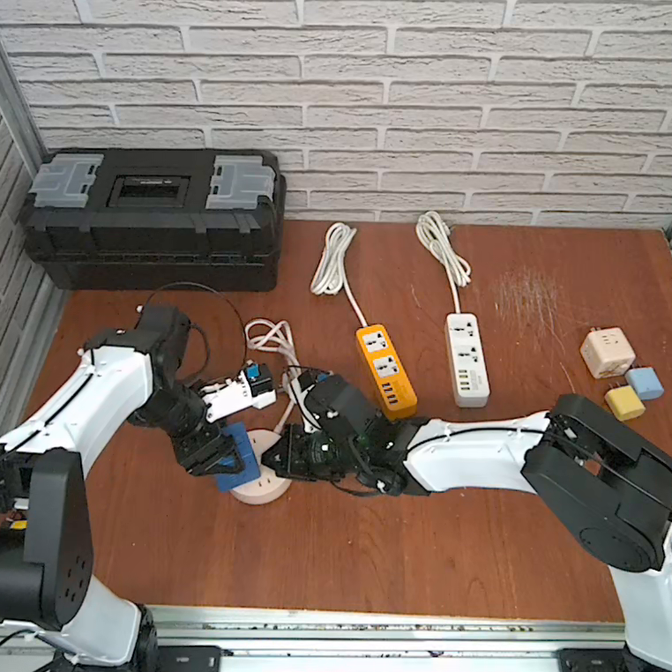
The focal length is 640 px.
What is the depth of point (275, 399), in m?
0.818
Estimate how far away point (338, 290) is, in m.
1.109
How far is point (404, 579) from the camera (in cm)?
83.9
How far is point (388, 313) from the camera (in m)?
1.110
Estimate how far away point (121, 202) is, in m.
1.027
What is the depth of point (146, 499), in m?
0.901
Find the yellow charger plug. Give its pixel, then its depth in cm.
(624, 404), 97.6 cm
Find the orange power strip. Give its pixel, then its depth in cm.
(394, 384), 98.1 cm
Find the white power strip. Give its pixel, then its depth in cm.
(473, 388), 98.1 cm
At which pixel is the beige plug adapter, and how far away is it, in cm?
(608, 352), 99.7 cm
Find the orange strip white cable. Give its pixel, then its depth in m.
(329, 279), 1.101 m
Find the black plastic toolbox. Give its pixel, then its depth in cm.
(176, 220), 100.6 cm
